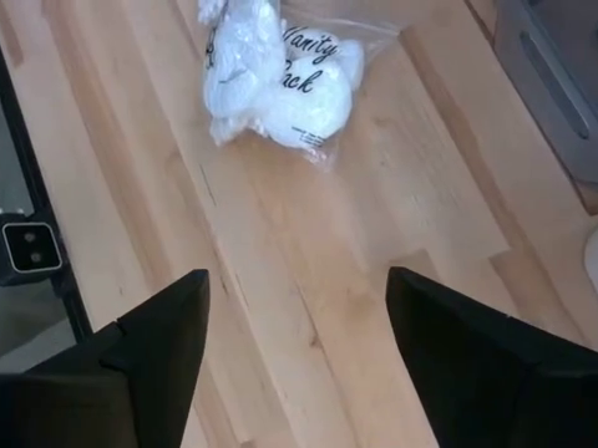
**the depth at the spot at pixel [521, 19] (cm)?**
18.8 cm

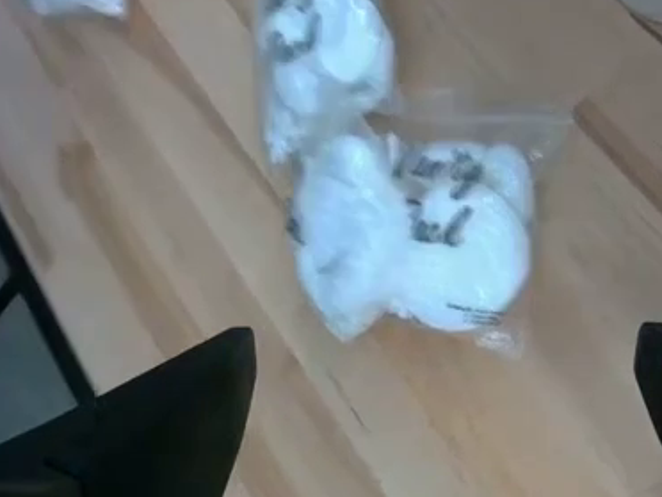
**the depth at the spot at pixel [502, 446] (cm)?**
24.5 cm

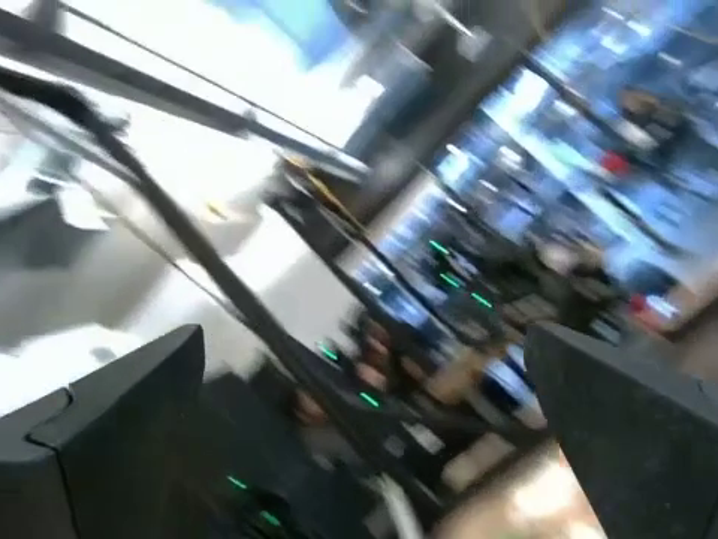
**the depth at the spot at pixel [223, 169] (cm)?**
303.6 cm

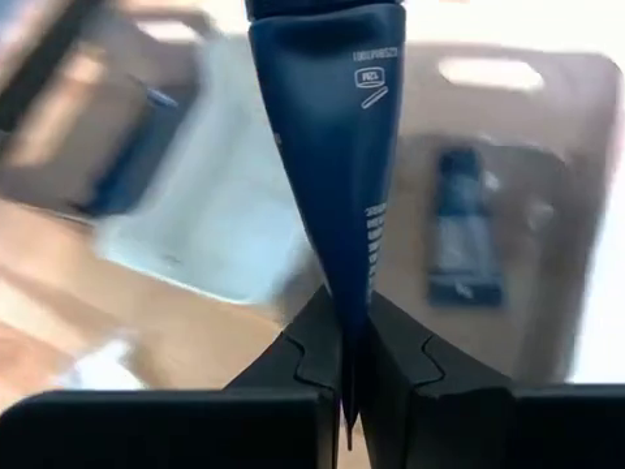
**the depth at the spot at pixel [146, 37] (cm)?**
40.1 cm

